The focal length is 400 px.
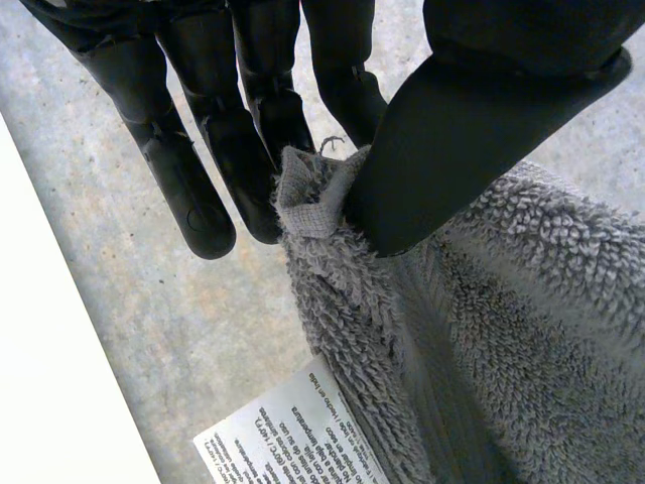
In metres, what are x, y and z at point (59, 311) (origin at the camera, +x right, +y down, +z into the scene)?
(-0.401, 0.100, 0.597)

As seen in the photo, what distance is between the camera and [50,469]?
19.15 inches

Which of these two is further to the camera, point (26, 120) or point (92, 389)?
point (26, 120)

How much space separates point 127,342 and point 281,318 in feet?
0.81

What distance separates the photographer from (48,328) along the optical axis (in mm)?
572

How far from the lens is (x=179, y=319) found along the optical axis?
0.63 metres

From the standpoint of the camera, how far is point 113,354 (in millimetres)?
621

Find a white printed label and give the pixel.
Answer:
(287, 435)

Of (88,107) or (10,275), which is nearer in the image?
(10,275)

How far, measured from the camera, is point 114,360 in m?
0.62

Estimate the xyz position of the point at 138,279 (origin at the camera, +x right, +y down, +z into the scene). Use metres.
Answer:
(-0.300, 0.056, 0.639)

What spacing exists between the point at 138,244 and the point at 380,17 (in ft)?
1.94

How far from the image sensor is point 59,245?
64.5 cm

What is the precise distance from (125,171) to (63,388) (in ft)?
1.14

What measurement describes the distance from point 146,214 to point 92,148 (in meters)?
0.15

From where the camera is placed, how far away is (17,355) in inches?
20.73

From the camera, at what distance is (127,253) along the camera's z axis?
2.118ft
